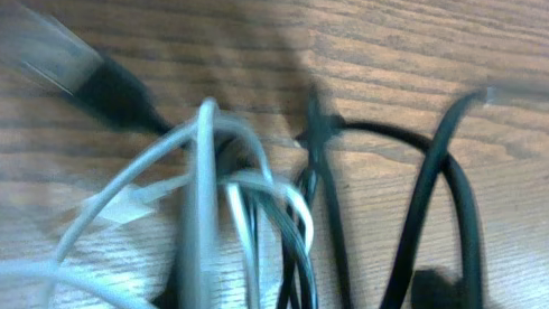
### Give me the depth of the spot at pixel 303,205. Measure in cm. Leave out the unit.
19.2

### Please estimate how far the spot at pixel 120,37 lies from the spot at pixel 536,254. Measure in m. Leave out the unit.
0.316

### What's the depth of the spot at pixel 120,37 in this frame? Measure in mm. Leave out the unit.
159

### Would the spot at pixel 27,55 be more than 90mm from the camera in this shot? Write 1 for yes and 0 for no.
1

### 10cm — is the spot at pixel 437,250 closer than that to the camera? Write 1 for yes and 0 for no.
0

